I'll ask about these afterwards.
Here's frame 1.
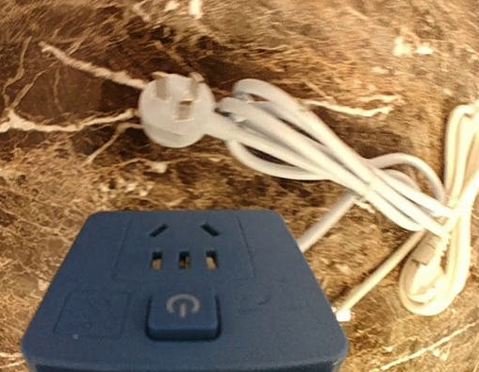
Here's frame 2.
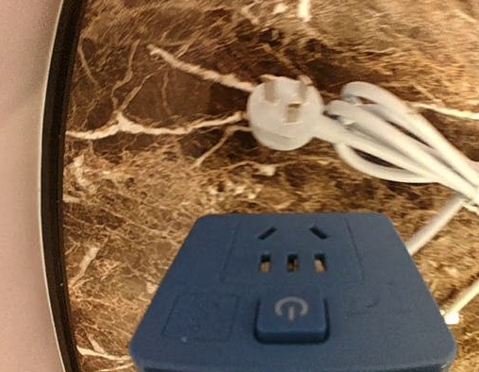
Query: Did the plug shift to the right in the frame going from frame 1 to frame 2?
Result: Yes
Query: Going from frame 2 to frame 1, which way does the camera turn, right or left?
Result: Right
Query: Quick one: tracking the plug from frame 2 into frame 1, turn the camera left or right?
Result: Left
